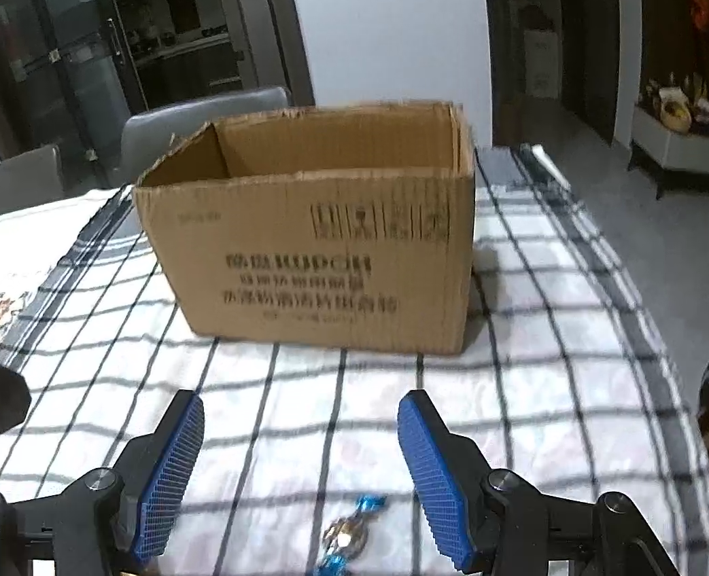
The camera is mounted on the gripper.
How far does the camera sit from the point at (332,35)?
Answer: 1.14 m
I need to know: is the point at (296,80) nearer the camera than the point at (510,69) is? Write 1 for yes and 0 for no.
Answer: 1
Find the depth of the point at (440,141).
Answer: 0.34 m
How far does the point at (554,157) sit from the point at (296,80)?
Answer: 1.64 m
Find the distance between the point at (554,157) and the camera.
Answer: 2.17 m
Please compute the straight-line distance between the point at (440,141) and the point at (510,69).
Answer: 3.24 m
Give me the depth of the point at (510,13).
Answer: 2.67 m
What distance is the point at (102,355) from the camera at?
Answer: 0.35 m
